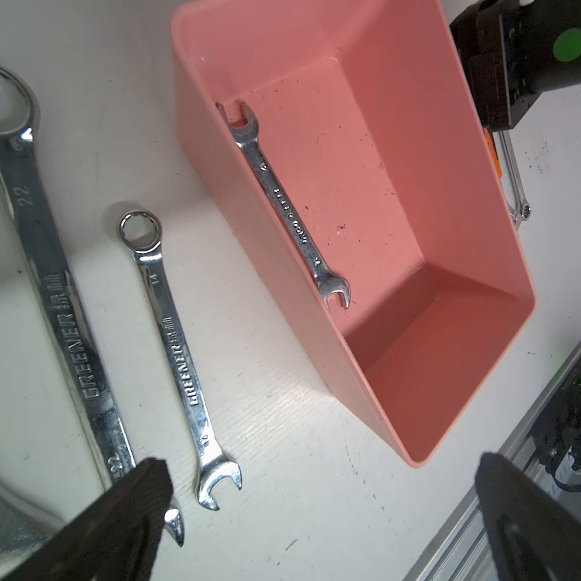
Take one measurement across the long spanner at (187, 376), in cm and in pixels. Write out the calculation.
Physical span ≈ 16.0 cm
Opposite edges: (138, 210), (218, 481)
Apparent span = √((218 − 138)² + (481 − 210)²) = 283 px
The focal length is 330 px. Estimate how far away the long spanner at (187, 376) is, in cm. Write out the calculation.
Depth = focal length × physical span / apparent span = 330 × 16.0 / 283 = 18.7 cm
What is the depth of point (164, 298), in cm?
18.8
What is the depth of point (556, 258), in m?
0.421
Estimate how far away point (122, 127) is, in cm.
17.9
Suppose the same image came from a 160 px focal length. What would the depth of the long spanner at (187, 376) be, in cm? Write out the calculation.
Depth = focal length × physical span / apparent span = 160 × 16.0 / 283 = 9.0 cm
